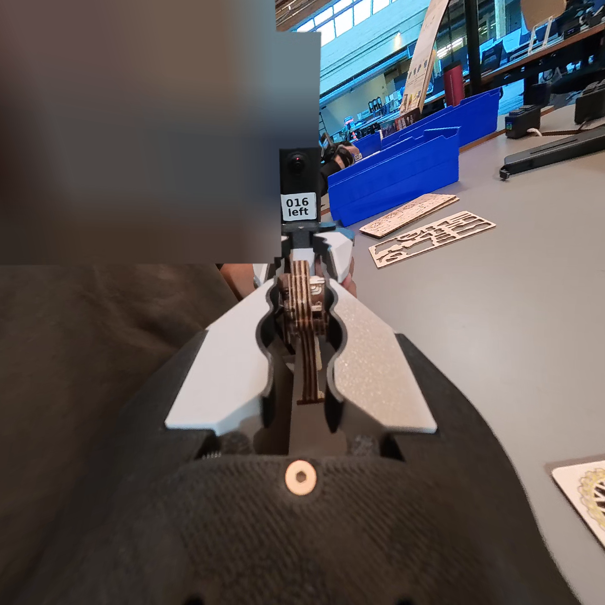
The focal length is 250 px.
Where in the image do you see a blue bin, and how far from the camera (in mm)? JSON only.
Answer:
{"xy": [393, 183], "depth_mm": 563}

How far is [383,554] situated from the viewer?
4.1cm

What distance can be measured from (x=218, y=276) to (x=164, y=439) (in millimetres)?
290

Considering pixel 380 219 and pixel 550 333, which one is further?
pixel 380 219

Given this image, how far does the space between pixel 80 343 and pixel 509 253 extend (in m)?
0.419

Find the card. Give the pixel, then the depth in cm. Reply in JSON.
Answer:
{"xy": [582, 497], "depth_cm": 12.4}

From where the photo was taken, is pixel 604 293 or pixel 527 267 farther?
pixel 527 267

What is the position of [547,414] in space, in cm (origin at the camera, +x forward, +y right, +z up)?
(15.8, 15.3, -7.0)

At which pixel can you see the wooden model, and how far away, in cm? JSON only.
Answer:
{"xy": [306, 311], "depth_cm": 13.7}

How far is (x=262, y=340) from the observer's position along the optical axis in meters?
0.094

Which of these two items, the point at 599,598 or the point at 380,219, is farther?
the point at 380,219

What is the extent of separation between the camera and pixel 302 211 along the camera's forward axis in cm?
27.9

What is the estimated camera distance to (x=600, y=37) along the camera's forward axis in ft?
4.868

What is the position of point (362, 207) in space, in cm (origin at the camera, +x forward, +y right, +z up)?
(59.8, 14.2, 22.5)

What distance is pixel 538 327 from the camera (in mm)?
206

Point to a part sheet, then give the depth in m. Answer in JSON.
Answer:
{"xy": [432, 235], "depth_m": 0.402}

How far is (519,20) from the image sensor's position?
429.4cm

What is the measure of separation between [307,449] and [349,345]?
0.158 meters

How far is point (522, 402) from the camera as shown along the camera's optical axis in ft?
0.555

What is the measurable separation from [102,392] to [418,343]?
0.260 m

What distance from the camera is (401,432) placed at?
62 millimetres
